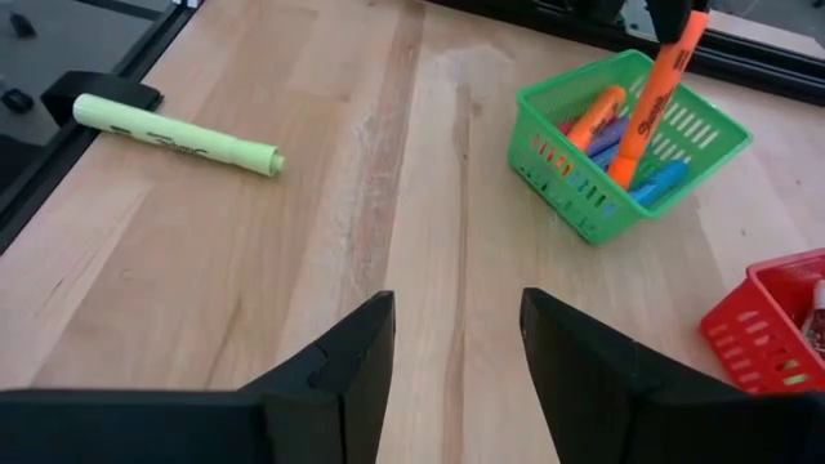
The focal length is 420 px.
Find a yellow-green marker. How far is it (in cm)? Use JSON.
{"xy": [178, 133], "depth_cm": 24.4}
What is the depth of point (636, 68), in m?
0.327
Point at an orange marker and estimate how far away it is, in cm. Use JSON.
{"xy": [656, 93], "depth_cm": 24.6}
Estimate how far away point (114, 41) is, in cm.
142.2
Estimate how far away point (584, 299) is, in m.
0.252
